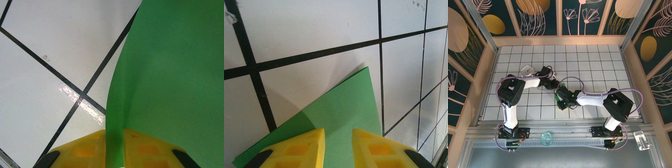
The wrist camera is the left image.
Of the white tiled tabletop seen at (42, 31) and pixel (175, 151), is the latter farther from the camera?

No

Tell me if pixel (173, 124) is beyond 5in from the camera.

No

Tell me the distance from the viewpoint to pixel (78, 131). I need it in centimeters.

~11.4cm

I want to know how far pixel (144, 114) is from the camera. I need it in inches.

~3.8in

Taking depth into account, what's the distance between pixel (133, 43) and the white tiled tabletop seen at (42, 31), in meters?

~0.077m

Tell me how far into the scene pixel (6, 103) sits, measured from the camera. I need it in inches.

~5.1in

